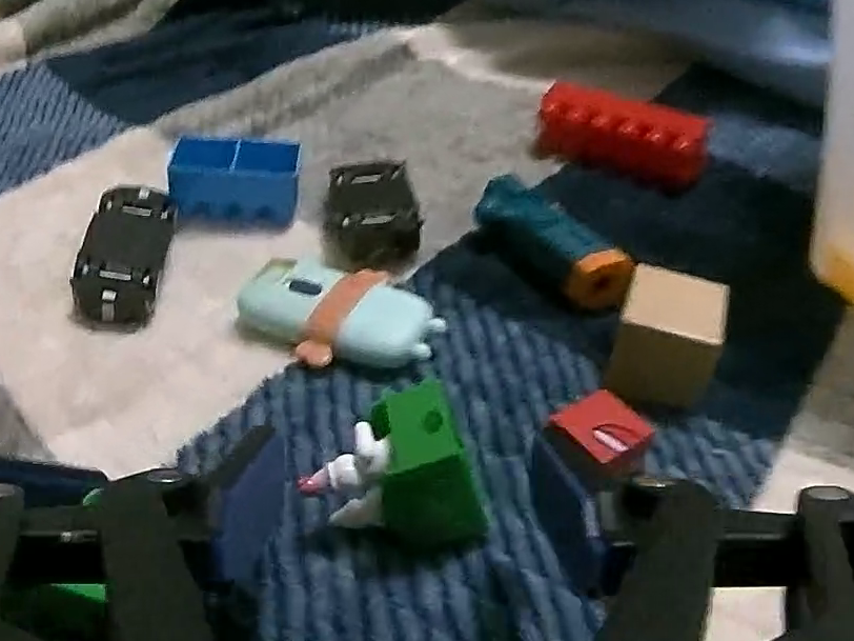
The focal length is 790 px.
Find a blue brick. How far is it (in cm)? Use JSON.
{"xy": [234, 177], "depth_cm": 27.9}
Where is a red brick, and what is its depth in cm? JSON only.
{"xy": [625, 132], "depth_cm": 31.0}
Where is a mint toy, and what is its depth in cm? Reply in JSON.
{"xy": [339, 318], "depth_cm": 22.7}
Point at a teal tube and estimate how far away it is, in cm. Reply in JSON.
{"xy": [550, 238], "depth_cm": 25.5}
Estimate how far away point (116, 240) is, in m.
0.26
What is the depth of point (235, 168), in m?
0.28
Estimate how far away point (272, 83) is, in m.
0.36
